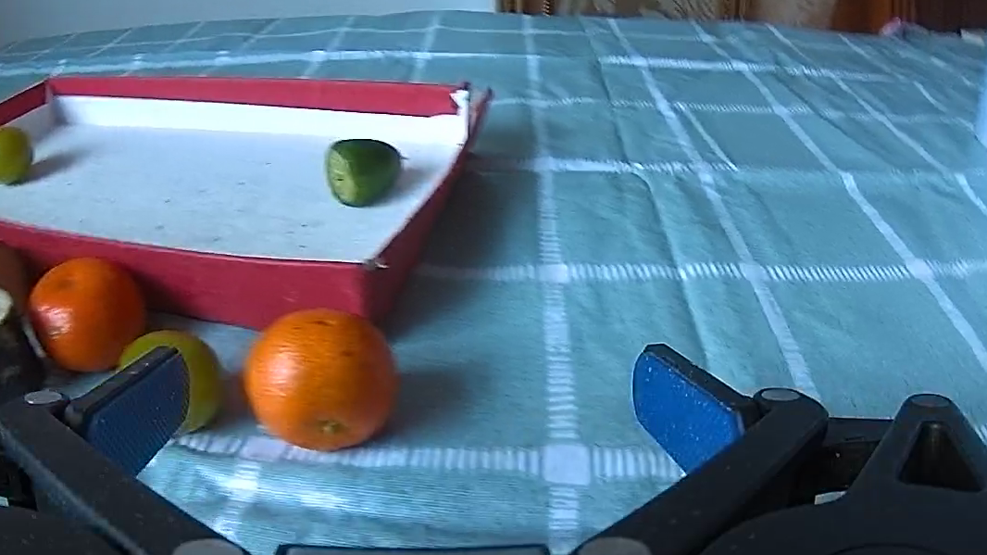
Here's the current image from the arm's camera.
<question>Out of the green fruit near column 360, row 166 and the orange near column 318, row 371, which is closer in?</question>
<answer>the orange</answer>
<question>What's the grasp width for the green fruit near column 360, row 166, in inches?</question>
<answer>about 1.4 inches</answer>
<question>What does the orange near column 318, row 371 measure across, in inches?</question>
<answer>about 1.7 inches</answer>
